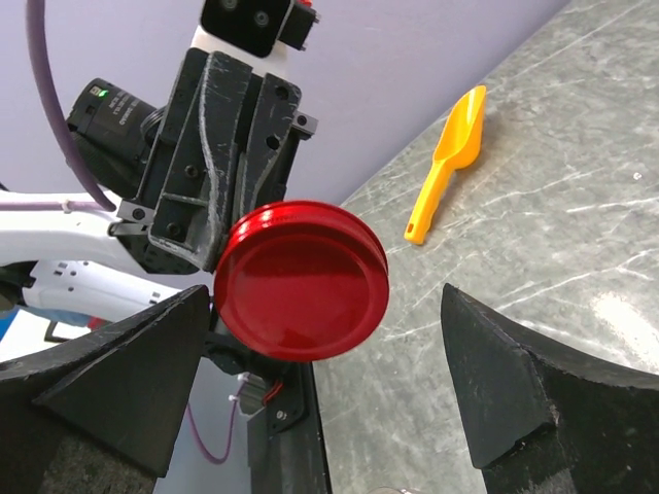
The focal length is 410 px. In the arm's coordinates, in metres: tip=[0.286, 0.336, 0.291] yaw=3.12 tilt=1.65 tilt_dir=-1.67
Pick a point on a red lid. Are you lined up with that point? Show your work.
Red lid: at (303, 278)
Where the gripper would land, going straight down: (322, 295)
Offset right in the image ≈ 0.004 m
Offset up in the image ≈ -0.004 m
Image right, in the arm's axes = (cos(yaw), sin(yaw)) = (cos(3.12), sin(3.12)) = (-1.000, 0.022)
Image up, in the arm's axes = (-sin(yaw), cos(yaw)) = (-0.022, -1.000)
Move = offset right * image right + offset up * image up = 0.004 * (-1.000, 0.022) + (-0.004) * (-0.022, -1.000) = (-0.004, 0.004) m
Target = tip + move = (0.286, 0.336) + (-0.004, 0.004) = (0.282, 0.340) m
Length of the move = sqrt((-0.004)^2 + 0.004^2) = 0.006 m
Lined up (within 0.02 m)? 0.006 < 0.02, so yes
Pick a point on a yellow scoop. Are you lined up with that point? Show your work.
Yellow scoop: at (458, 146)
Where the gripper would land, going straight down: (322, 295)
Offset right in the image ≈ 0.018 m
Offset up in the image ≈ 0.373 m
Image right, in the arm's axes = (cos(yaw), sin(yaw)) = (cos(3.12), sin(3.12)) = (-1.000, 0.022)
Image up, in the arm's axes = (-sin(yaw), cos(yaw)) = (-0.022, -1.000)
Move = offset right * image right + offset up * image up = 0.018 * (-1.000, 0.022) + 0.373 * (-0.022, -1.000) = (-0.026, -0.373) m
Target = tip + move = (0.286, 0.336) + (-0.026, -0.373) = (0.260, -0.037) m
Length of the move = sqrt((-0.026)^2 + (-0.373)^2) = 0.374 m
Lined up (within 0.02 m)? 0.374 >= 0.02, so no
